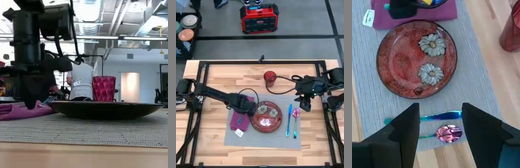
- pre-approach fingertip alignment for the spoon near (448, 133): Right: 41 mm / down: 185 mm
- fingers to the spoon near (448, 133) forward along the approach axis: 208 mm
